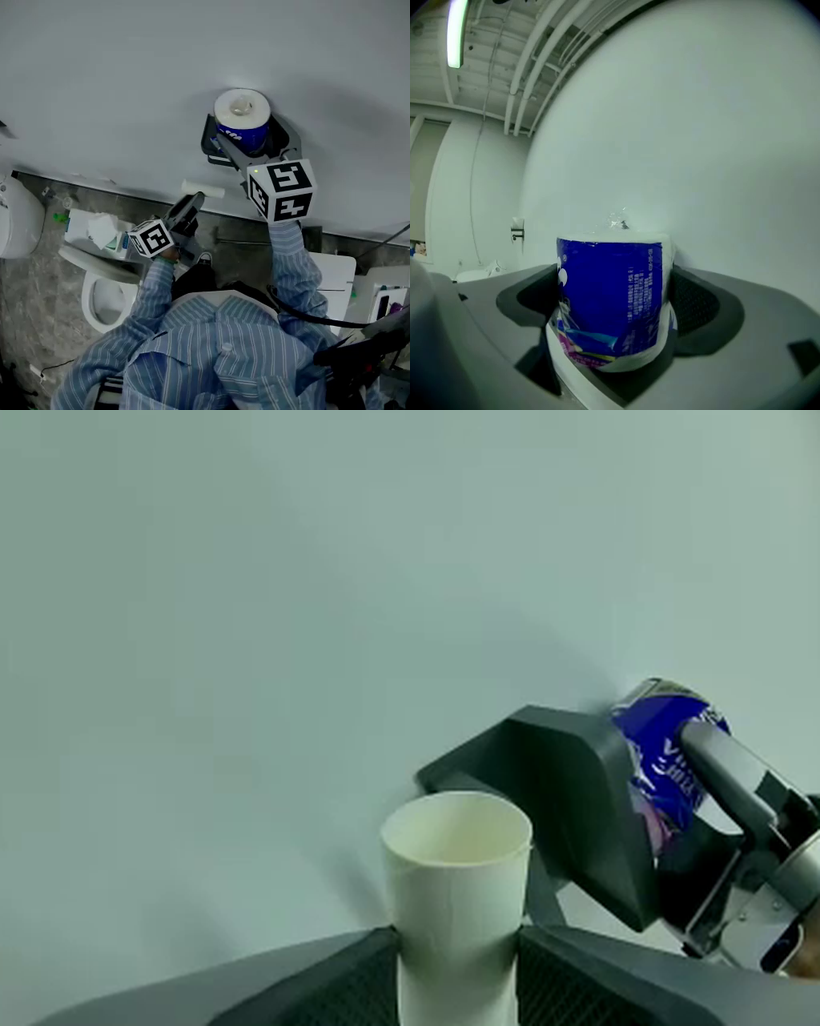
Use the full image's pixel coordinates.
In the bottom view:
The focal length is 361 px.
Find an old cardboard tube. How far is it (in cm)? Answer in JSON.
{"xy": [455, 885], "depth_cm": 8.5}
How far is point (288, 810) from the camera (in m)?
0.22
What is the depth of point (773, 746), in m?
0.41
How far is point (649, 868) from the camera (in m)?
0.21
